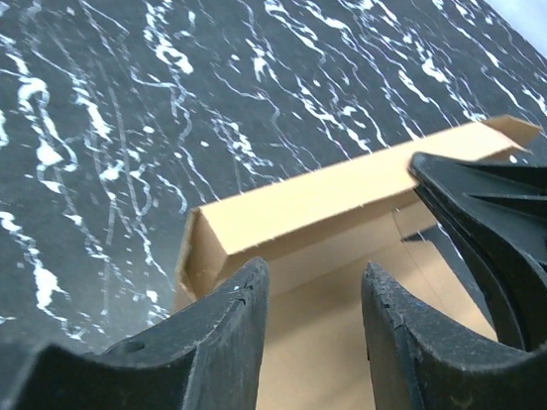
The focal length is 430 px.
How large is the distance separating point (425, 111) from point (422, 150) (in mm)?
278

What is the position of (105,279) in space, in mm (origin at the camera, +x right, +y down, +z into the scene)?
(-116, 52, 310)

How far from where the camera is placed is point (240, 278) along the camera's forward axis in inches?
4.88

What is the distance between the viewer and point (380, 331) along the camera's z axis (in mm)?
101

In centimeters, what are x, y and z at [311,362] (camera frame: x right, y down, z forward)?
(2.8, 11.4, 30.5)

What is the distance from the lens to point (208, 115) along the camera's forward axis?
413 mm

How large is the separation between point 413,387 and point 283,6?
54.4 cm

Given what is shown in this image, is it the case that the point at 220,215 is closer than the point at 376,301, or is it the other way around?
the point at 376,301

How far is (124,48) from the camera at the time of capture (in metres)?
0.436

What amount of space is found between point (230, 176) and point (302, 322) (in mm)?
140

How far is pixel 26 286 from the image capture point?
297mm

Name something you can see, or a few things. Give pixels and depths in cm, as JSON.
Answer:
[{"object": "paper box", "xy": [324, 190], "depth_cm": 21.3}]

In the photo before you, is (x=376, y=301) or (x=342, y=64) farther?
(x=342, y=64)

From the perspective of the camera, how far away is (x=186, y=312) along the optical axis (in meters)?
0.099

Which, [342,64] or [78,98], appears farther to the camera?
[342,64]

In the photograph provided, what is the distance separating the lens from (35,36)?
41.9cm

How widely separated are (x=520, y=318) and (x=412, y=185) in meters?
0.083

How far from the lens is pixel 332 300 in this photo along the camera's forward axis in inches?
13.17
